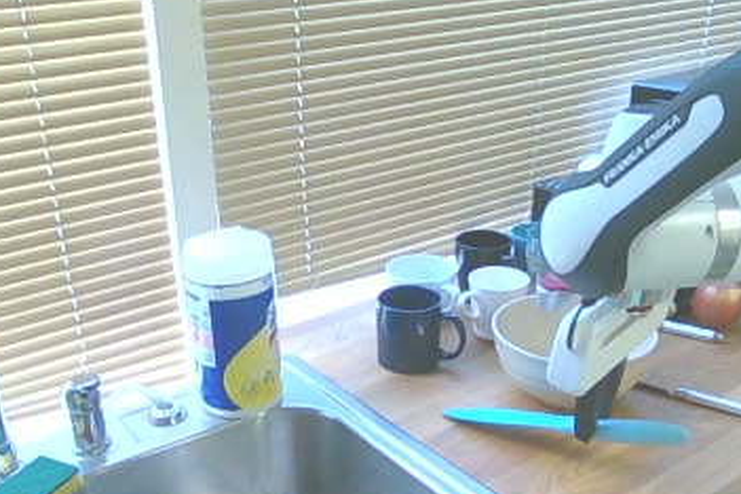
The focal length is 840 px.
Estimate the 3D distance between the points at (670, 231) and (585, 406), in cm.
27.6
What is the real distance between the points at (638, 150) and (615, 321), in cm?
24.0
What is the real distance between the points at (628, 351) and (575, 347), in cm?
11.0
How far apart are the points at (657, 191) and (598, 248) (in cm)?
7.2
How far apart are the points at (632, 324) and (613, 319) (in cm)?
6.3
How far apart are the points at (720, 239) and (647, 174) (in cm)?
11.5
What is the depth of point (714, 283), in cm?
66.9
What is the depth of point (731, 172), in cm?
53.2
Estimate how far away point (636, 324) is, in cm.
82.3
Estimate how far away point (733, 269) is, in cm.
65.4
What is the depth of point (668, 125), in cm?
55.4
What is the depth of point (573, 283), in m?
0.660
